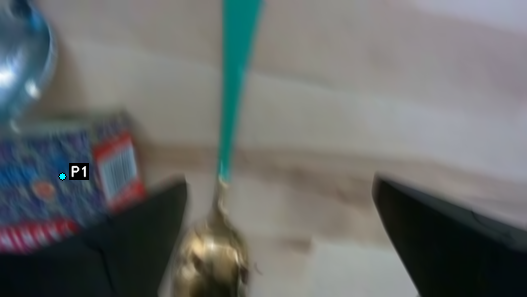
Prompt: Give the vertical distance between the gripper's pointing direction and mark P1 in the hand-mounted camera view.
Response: 1.2 cm up

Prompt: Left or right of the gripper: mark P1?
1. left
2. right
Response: 1. left

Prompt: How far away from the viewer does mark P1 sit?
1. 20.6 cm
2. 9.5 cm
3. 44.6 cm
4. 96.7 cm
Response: 2. 9.5 cm

